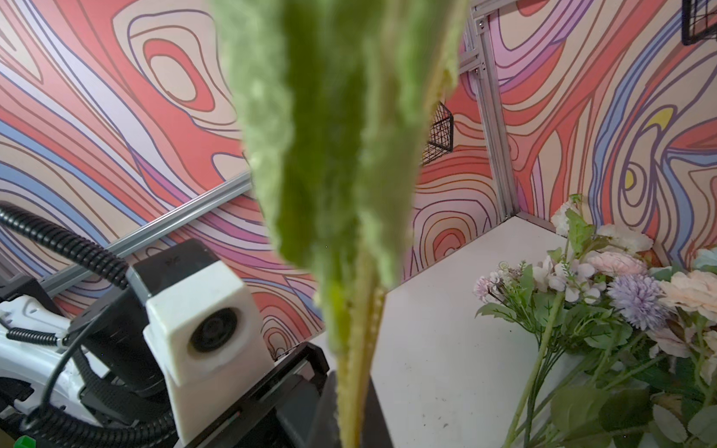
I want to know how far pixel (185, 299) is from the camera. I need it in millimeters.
about 102 millimeters
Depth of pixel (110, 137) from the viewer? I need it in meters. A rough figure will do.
about 0.51 meters
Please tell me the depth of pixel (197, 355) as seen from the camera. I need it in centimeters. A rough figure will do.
about 11 centimeters
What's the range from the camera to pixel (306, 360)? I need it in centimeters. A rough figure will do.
about 17 centimeters
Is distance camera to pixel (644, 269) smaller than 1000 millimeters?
yes
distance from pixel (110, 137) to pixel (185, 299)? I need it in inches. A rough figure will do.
about 23 inches
